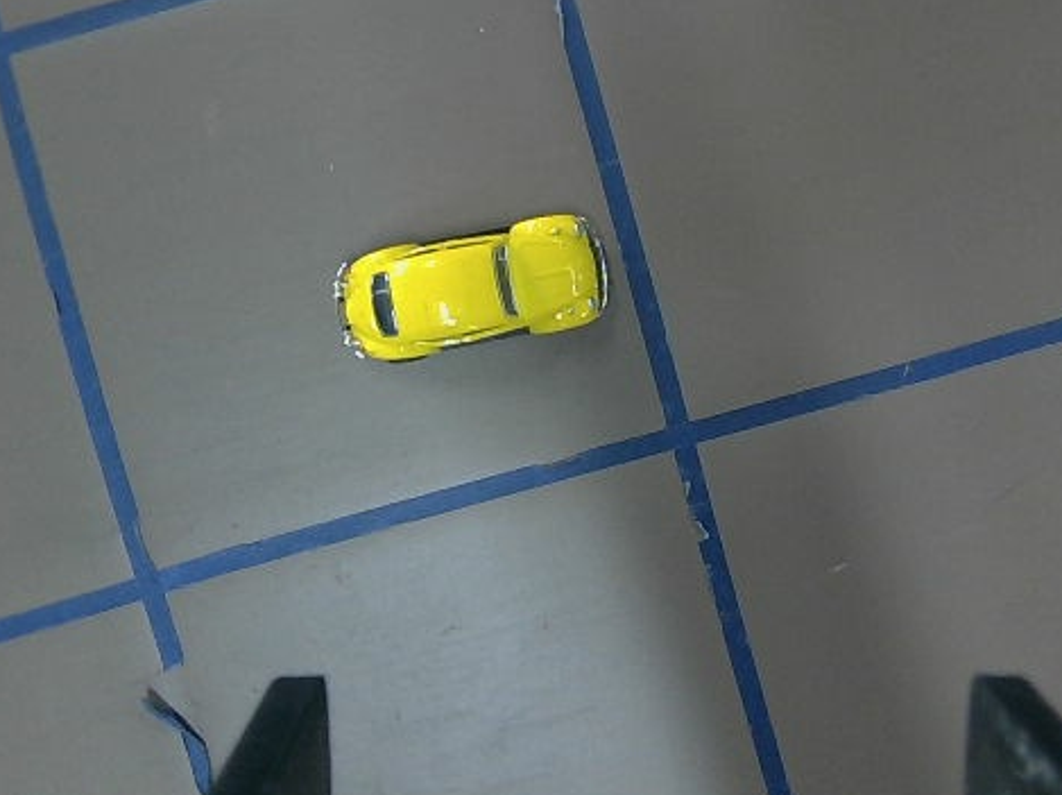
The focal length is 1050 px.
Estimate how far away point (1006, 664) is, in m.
0.46
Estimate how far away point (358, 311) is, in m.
0.43
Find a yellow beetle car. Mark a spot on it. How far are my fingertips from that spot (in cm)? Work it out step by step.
Where the fingertips would meet: at (639, 701), depth ~ 16.0 cm
Yellow beetle car: at (413, 300), depth ~ 42.3 cm
Forward = object depth - fingertip depth = 42.3 - 16.0 = 26.3 cm
Right of the fingertips ~ -7.2 cm
Down from the fingertips ~ -6.7 cm
Total distance = sqrt(forward**2 + right**2 + down**2) = sqrt(26.3**2 + (-7.2)**2 + (-6.7)**2) = 28.1 cm
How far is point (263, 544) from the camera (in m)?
0.46
